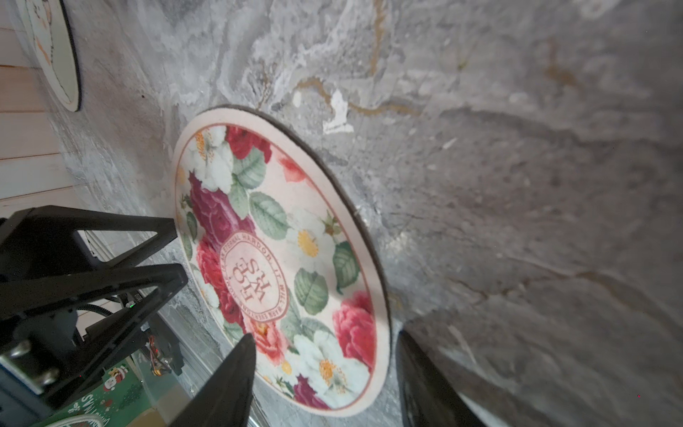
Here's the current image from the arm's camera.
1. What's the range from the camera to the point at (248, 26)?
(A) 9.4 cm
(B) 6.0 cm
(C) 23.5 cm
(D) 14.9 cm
(A)
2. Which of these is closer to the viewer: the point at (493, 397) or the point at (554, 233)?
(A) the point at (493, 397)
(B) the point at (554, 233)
(B)
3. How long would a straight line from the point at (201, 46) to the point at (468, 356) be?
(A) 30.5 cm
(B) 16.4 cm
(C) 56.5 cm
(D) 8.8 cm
(B)
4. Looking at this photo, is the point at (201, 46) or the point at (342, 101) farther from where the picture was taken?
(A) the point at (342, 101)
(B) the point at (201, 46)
(B)
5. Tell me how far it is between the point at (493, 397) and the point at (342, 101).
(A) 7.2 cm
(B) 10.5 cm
(B)
